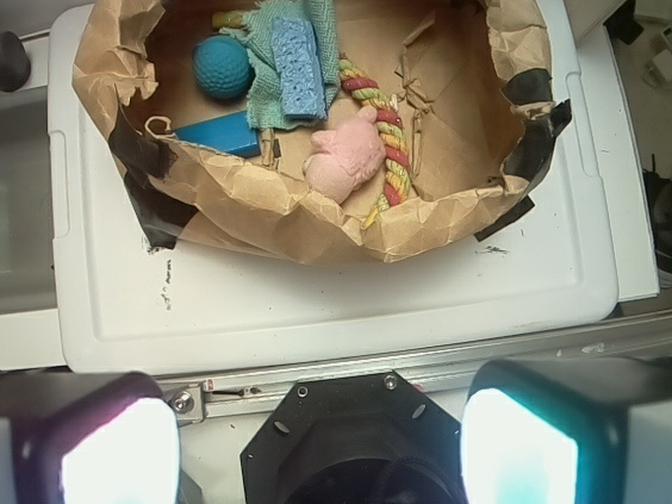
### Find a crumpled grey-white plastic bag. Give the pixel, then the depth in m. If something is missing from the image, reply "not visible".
not visible

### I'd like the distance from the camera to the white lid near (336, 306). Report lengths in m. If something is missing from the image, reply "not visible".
0.279 meters

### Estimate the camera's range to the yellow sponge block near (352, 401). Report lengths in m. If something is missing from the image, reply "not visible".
not visible

